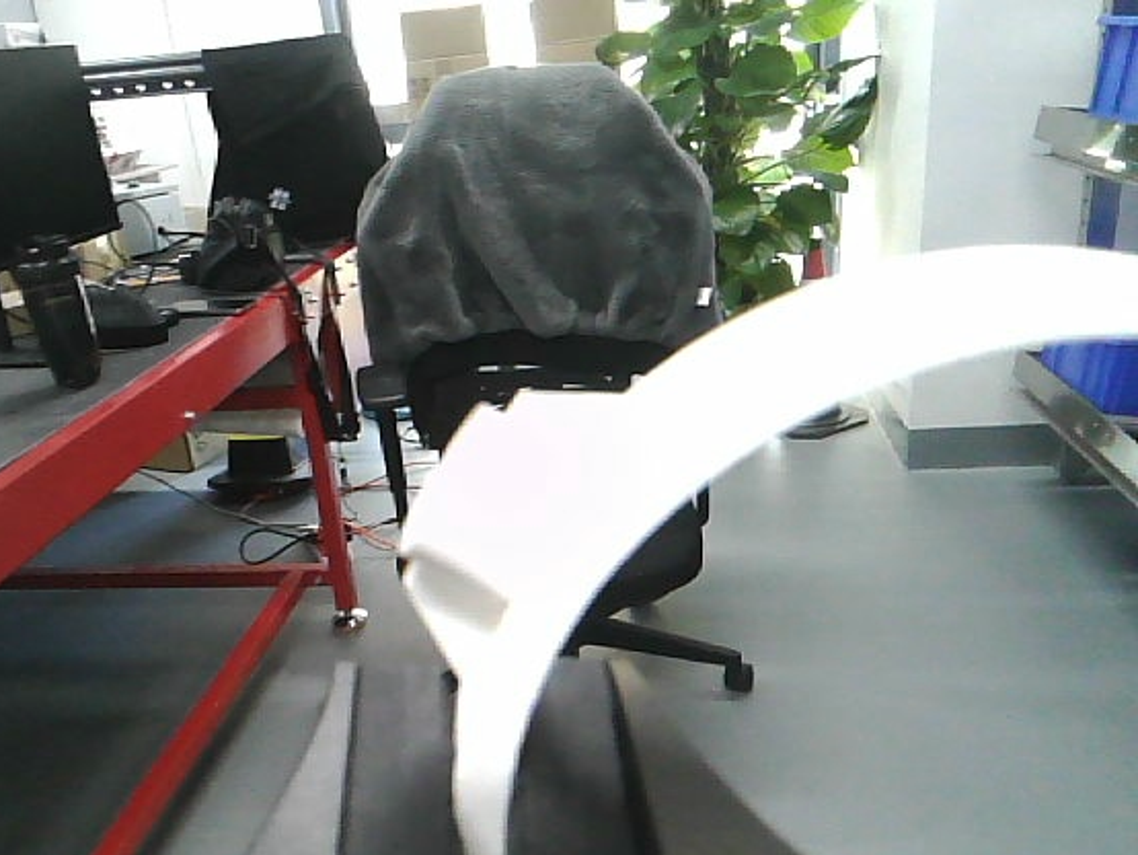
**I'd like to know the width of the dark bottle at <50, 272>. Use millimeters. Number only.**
74

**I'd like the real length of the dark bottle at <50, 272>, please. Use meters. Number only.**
0.203

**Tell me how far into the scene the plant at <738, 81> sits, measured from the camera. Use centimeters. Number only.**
253.3

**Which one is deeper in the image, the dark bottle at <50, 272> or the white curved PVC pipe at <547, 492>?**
dark bottle

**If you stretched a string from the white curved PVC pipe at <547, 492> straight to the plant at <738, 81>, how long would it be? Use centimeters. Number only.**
268.4

